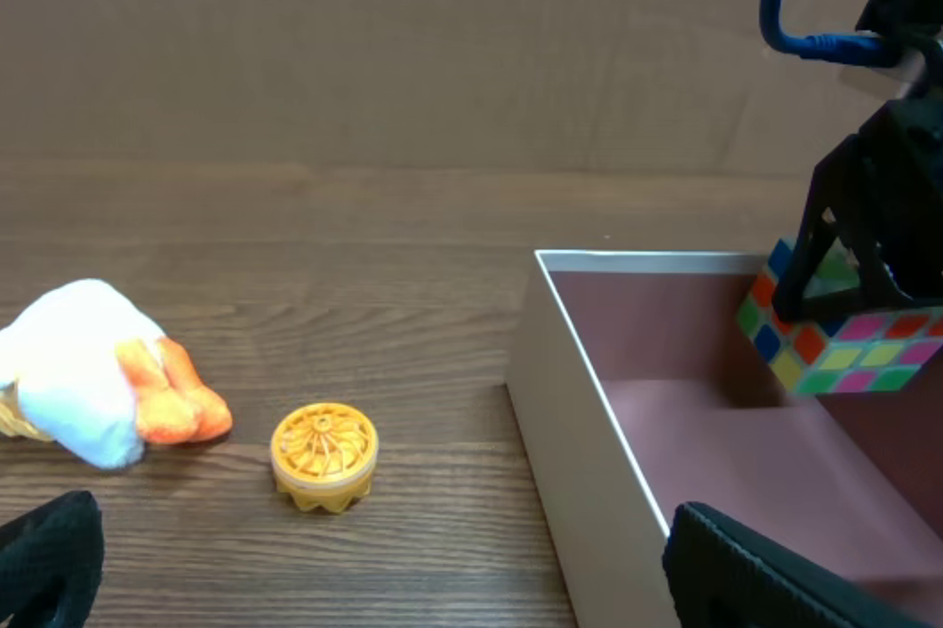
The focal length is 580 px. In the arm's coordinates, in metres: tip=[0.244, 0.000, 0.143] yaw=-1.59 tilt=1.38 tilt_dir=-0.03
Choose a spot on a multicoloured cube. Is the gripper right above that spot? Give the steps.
Multicoloured cube: pixel (863, 352)
Going straight down, the gripper lands: below the picture
Error right in the picture ≈ 0.222 m
Error up in the picture ≈ 0.145 m
Picture right, in the arm's axes = (cos(yaw), sin(yaw)) = (cos(-1.59), sin(-1.59)) = (-0.019, -1.000)
Picture up, in the arm's axes = (-sin(yaw), cos(yaw)) = (1.000, -0.019)
Move = error right × picture right + error up × picture up = 0.222 × (-0.019, -1.000) + 0.145 × (1.000, -0.019) = (0.141, -0.225) m
Target = tip + move = (0.244, 0.000) + (0.141, -0.225) = (0.385, -0.225) m
Distance to move = √(0.141² + (-0.225)²) = 0.266 m
Lined up (within 0.02 m)? 0.266 ≥ 0.02, so no
